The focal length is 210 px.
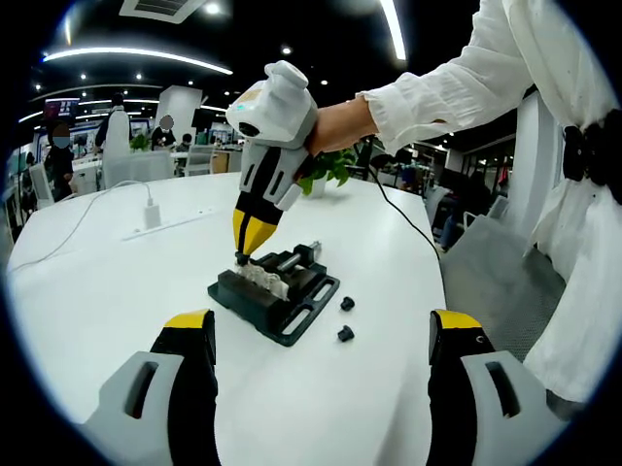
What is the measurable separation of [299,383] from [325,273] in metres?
0.187

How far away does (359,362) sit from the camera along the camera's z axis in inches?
7.20

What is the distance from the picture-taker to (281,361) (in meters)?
0.173

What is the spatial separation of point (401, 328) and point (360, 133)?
10.17 inches

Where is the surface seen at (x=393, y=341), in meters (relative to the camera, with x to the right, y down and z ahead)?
(0.094, 0.143, 0.215)

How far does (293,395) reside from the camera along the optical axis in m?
0.137

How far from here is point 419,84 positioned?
7.18 inches

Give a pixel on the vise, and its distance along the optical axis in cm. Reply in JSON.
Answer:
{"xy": [277, 291], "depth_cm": 21.8}

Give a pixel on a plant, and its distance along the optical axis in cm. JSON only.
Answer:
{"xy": [330, 165], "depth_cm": 80.0}

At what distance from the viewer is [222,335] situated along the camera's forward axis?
18.5cm

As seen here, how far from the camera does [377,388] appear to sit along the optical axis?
0.495 ft

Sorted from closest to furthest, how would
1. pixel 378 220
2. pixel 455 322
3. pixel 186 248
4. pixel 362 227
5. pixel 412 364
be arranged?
1. pixel 455 322
2. pixel 412 364
3. pixel 186 248
4. pixel 362 227
5. pixel 378 220

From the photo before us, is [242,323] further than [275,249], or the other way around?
[275,249]

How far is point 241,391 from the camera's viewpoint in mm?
129

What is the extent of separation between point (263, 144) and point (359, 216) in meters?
0.561

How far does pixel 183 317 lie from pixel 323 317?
0.194m

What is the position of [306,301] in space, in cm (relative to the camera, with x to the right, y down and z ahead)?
(-1.5, 9.9, 26.0)

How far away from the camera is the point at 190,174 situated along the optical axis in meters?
2.712

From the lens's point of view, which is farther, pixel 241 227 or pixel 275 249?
pixel 275 249
